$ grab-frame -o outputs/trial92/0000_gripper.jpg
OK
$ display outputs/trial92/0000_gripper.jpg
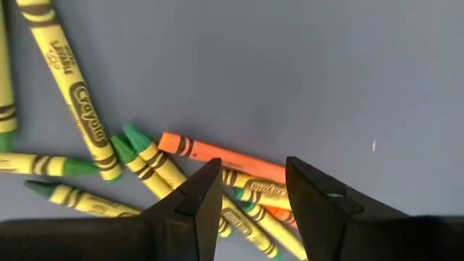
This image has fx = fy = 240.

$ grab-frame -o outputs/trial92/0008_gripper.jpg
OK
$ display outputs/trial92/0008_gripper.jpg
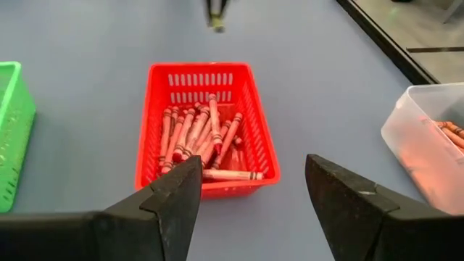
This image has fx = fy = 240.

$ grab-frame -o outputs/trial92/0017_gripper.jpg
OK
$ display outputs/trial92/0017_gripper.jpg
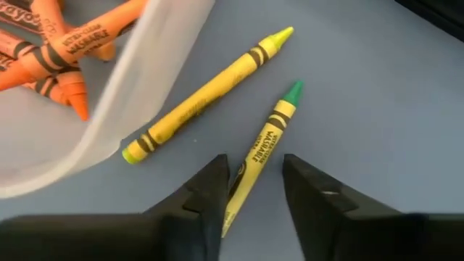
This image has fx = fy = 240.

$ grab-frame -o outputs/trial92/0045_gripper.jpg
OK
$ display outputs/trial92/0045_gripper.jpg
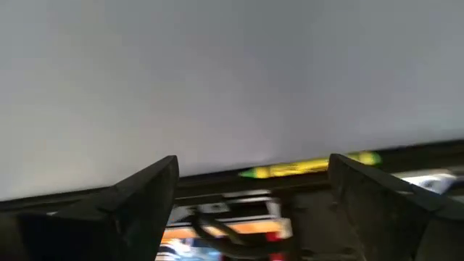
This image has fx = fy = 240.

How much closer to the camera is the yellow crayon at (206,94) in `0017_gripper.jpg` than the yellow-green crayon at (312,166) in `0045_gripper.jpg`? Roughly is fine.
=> 0.06 m
